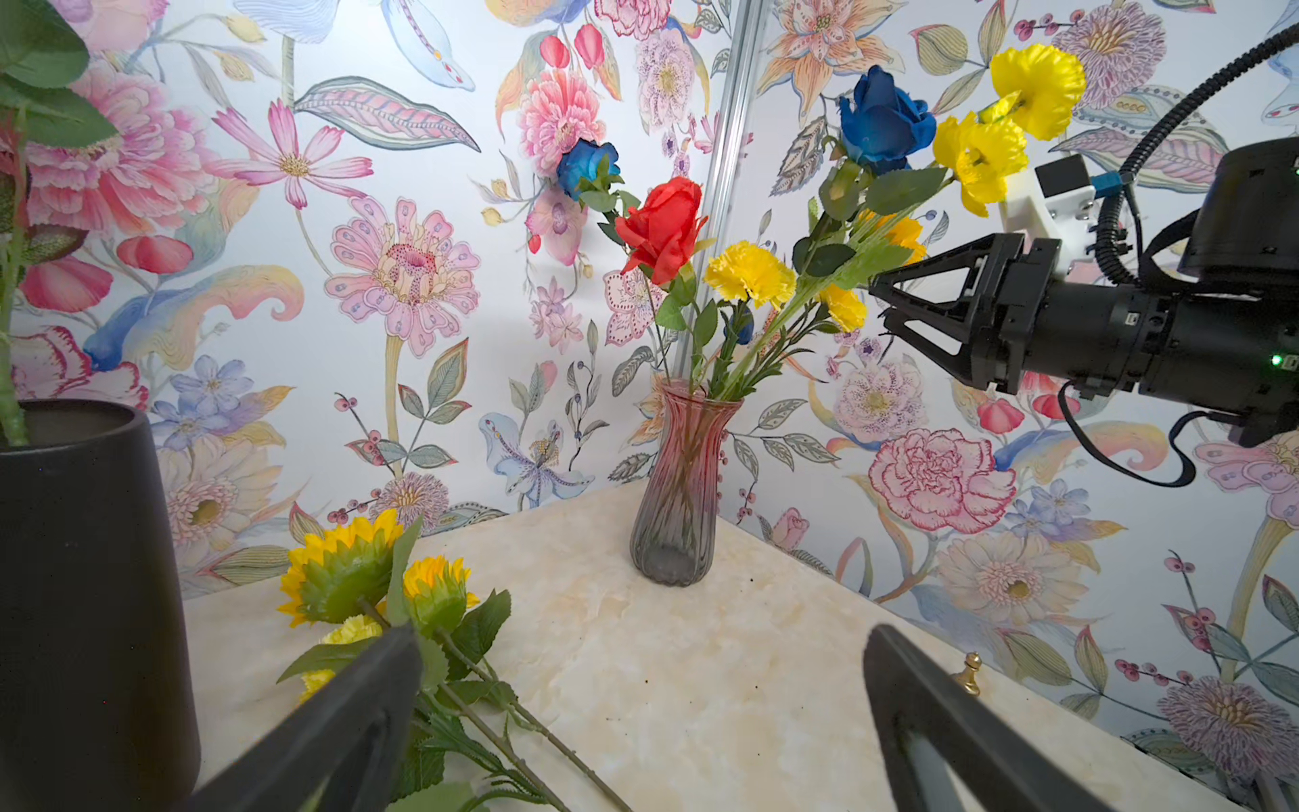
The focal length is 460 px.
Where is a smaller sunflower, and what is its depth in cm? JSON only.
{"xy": [340, 570], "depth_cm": 32.4}
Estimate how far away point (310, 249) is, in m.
0.41
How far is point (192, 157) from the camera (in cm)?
34.7
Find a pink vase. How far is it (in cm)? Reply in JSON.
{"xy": [674, 531], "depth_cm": 52.1}
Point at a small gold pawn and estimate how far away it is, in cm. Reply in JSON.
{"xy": [971, 666], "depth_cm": 45.0}
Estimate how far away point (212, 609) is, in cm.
38.7
